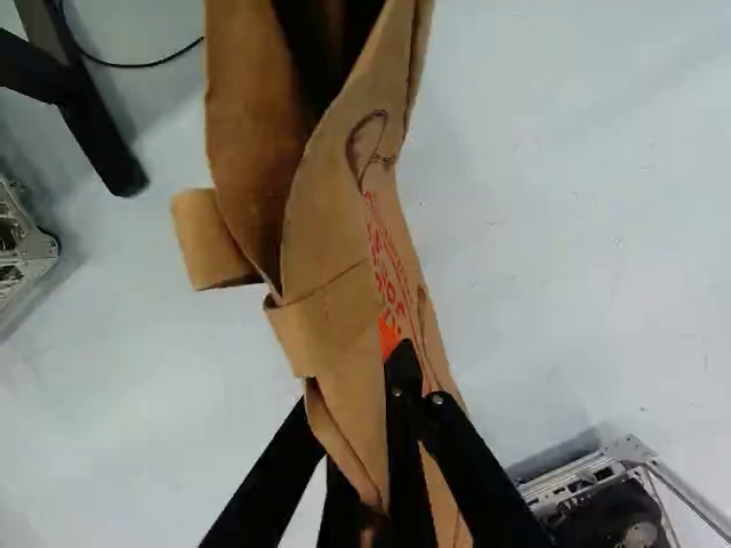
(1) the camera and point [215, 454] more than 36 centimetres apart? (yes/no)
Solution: yes
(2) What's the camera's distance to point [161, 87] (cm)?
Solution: 52.6 centimetres
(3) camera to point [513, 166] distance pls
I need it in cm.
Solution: 49.7 centimetres
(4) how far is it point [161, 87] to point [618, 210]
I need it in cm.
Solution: 90.7 centimetres
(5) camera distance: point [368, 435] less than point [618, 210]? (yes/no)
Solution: yes
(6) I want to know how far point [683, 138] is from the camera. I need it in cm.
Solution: 46.7 centimetres
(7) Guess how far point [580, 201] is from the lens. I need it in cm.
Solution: 49.5 centimetres
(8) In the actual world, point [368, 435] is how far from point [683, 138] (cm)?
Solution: 73.6 centimetres
